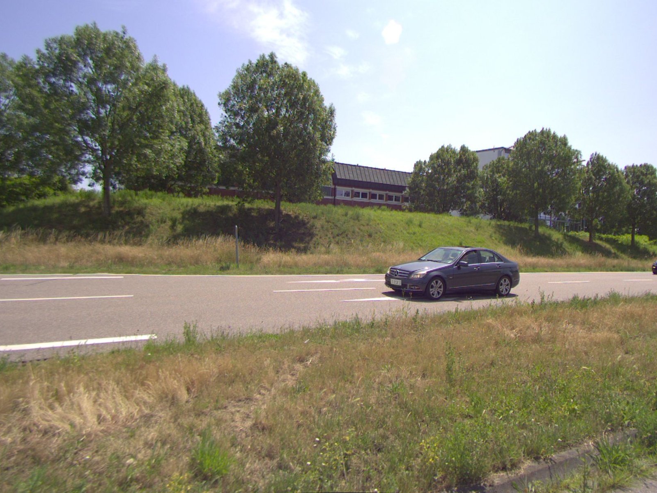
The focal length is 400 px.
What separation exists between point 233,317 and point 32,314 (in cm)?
332

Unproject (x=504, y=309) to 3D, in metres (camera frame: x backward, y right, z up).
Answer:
(-8.03, 3.57, -1.22)

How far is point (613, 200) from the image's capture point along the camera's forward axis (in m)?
42.4

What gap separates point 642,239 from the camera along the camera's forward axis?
179 ft

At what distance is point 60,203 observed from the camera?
2349 cm

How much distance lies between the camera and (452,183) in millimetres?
44359

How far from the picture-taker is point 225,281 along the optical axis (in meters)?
12.1

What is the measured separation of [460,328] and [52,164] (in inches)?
914

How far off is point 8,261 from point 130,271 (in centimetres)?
401

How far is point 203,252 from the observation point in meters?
16.8

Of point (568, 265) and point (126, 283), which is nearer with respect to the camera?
point (126, 283)

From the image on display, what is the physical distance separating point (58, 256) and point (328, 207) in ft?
66.3

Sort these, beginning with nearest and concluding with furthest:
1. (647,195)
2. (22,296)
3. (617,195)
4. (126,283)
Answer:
1. (22,296)
2. (126,283)
3. (617,195)
4. (647,195)

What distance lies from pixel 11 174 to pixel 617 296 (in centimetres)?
3668

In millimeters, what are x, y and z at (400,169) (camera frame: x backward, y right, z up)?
(-54438, 9870, 10027)

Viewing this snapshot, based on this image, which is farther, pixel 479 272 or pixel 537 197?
pixel 537 197

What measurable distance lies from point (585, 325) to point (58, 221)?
24.0 metres

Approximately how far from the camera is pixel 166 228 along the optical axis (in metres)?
23.9

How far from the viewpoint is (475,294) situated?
11.3m

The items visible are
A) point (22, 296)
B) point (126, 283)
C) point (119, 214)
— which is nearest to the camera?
point (22, 296)

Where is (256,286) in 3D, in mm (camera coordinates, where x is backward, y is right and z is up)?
(-11072, -1948, -1054)

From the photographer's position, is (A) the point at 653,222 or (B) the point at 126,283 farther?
(A) the point at 653,222

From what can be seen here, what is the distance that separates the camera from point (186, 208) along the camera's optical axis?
26657 mm
